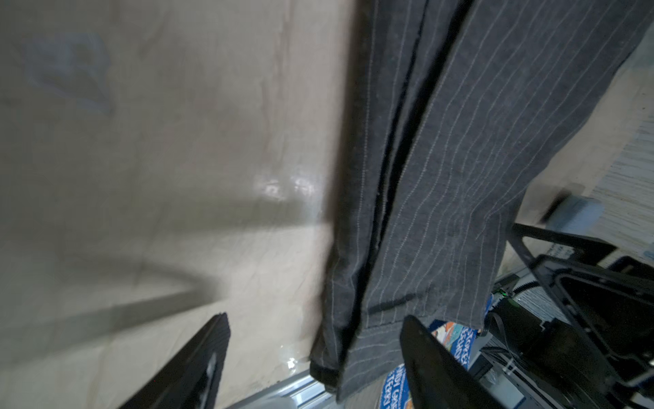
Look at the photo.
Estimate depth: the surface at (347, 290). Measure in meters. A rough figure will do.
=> Around 0.13m.
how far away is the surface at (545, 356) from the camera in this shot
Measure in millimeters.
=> Approximately 286mm.
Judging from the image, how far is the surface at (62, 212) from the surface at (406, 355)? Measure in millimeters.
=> Straight line: 123mm.
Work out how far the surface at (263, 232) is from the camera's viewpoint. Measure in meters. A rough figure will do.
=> The depth is 0.10m.
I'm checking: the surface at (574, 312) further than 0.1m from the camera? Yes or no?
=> Yes.
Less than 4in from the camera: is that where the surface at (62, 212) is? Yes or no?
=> Yes.
